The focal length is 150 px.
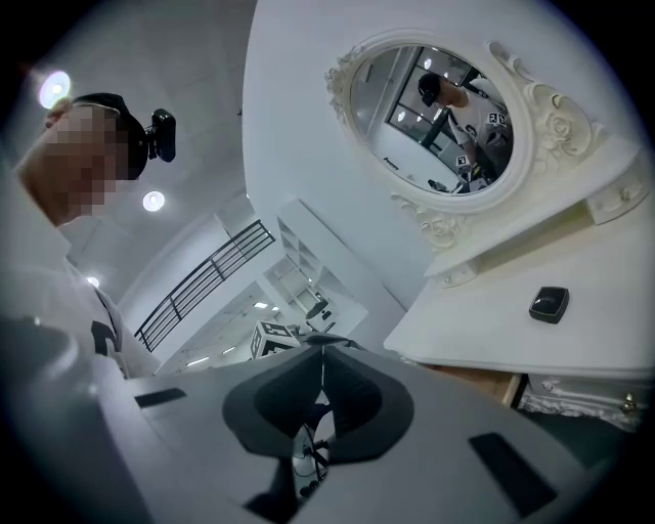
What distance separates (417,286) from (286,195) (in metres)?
1.504

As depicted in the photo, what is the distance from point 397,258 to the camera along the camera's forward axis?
877 millimetres

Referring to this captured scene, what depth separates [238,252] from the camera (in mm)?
3382

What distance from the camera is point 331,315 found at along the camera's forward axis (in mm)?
2367

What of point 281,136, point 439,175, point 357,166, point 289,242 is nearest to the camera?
point 439,175

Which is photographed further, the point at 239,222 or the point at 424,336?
the point at 239,222

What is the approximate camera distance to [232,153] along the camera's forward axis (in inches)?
119.21

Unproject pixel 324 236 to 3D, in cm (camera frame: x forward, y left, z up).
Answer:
(126.5, 0.0, 26.8)

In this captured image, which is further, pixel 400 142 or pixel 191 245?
pixel 191 245

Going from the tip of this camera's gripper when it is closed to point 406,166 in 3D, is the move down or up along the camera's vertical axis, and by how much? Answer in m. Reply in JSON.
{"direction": "up", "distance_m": 0.435}

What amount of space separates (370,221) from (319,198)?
0.475 meters

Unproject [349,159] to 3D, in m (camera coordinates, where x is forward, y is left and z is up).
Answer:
(0.664, -0.121, 0.545)

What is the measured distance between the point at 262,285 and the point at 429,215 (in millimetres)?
3169

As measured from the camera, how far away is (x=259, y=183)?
6.512 ft

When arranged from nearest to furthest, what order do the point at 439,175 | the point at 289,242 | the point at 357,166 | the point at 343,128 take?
1. the point at 439,175
2. the point at 343,128
3. the point at 357,166
4. the point at 289,242

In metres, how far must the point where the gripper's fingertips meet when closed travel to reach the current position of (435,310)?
0.543

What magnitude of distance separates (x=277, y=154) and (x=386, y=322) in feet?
5.417

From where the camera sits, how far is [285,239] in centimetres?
171.7

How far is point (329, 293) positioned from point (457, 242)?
4.735ft

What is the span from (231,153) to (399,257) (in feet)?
14.936

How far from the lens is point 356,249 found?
3.887ft

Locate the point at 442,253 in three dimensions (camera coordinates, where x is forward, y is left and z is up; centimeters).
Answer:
(54.9, -48.9, 6.6)

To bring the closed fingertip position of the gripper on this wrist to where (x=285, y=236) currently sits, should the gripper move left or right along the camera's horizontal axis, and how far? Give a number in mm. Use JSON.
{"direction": "left", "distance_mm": 408}

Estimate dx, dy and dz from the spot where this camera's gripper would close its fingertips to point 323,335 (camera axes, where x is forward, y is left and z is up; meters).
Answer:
(0.234, -0.005, -0.100)

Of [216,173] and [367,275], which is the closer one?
[367,275]

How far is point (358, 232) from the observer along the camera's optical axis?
103.1 cm

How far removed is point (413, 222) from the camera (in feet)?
1.990
